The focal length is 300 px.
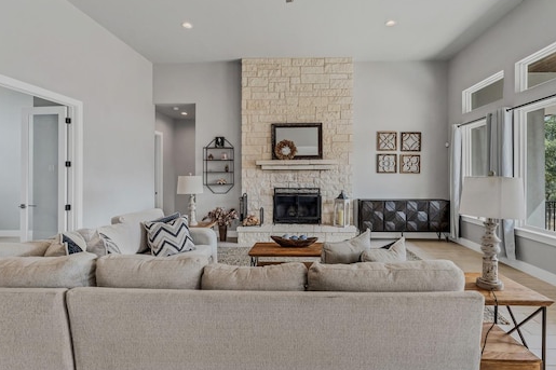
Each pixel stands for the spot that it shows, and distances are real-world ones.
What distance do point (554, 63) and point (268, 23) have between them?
143 inches

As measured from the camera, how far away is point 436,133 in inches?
221

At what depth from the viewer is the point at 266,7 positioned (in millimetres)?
3758

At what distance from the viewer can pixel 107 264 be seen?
1.57 metres

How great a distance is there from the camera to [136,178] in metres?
5.53

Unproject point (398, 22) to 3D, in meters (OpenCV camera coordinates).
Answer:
(1.73, -2.32, 4.02)

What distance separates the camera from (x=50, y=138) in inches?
162

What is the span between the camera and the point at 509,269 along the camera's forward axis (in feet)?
12.5

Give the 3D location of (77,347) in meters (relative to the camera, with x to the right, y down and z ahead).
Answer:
(-0.90, 0.73, 1.46)

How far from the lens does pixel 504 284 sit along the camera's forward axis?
187 cm

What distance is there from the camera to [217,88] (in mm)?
5937

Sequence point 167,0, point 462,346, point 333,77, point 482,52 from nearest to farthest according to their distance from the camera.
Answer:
point 462,346 → point 167,0 → point 482,52 → point 333,77

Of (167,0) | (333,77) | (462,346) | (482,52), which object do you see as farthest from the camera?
(333,77)

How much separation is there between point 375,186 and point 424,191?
98 cm

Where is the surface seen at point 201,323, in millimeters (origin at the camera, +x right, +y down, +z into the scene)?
(-334, 610, 1384)

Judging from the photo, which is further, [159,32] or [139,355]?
[159,32]

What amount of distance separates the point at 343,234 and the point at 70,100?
445 cm

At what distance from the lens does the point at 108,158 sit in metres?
4.75

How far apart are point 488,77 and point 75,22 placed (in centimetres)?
590

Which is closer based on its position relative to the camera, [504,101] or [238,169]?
[504,101]

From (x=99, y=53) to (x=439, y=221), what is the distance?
20.5ft

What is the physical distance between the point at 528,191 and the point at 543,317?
112 inches
